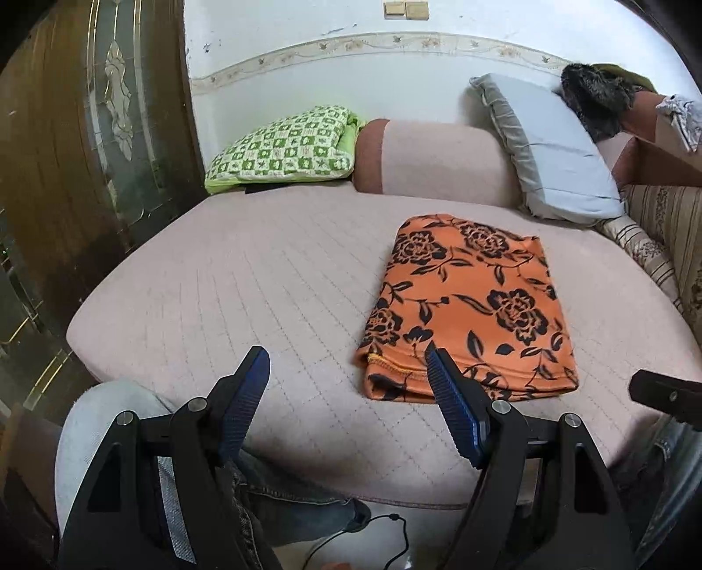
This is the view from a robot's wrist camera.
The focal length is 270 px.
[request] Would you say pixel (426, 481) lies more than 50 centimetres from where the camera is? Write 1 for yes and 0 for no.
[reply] 0
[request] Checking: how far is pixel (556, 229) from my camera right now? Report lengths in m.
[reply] It's roughly 0.530 metres from the lens.
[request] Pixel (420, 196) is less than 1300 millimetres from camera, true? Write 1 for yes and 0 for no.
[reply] 1
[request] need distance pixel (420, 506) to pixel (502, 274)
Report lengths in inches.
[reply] Somewhere around 11.1 inches.
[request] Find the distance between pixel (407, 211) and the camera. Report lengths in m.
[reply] Approximately 0.644 metres.
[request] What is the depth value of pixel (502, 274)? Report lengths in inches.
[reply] Pixel (502, 274) sits about 11.9 inches away.
